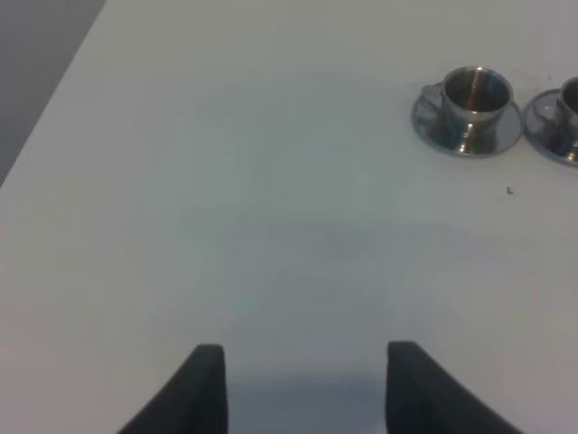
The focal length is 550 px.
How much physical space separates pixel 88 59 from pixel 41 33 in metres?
0.10

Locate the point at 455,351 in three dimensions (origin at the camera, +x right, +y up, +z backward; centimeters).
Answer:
(8.9, -7.2, -30.2)

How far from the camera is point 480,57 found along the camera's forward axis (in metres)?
0.44

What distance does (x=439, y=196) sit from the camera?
1.186ft

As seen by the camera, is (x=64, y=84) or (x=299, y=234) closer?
(x=299, y=234)

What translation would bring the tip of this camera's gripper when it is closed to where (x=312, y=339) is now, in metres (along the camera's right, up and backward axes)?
(0.007, -0.036, -0.182)

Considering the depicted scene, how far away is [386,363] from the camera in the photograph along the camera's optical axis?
0.30 meters

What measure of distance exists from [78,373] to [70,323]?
0.101 ft

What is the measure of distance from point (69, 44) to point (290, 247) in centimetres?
32.0

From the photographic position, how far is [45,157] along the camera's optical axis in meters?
0.38

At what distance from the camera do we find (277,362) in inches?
11.75

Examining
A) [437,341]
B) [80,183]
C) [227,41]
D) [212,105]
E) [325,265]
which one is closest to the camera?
[437,341]

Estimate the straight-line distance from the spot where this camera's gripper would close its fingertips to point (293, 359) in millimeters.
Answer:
182

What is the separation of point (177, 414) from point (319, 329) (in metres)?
0.23

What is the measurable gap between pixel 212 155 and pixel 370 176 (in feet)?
0.36

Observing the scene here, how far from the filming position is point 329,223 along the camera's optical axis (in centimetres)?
34.9

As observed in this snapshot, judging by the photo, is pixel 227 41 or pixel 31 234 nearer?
pixel 31 234

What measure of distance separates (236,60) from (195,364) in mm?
364

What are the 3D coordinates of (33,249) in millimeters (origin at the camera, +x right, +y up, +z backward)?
(-159, -18, -338)

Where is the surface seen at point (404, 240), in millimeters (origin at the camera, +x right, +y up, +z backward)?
(69, -12, -343)

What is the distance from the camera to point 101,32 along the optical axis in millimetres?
457

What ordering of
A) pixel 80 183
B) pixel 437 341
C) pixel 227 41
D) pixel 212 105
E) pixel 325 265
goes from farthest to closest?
1. pixel 227 41
2. pixel 212 105
3. pixel 80 183
4. pixel 325 265
5. pixel 437 341

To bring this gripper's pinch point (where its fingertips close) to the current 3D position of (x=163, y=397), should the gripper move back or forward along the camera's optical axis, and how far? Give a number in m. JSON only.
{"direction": "back", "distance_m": 0.029}

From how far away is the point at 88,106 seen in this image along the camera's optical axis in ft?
1.34

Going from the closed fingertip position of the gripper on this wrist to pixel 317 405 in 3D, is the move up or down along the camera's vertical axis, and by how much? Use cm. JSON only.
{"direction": "down", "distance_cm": 6.6}

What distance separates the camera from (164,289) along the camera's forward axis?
1.059 ft

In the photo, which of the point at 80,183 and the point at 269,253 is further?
the point at 80,183
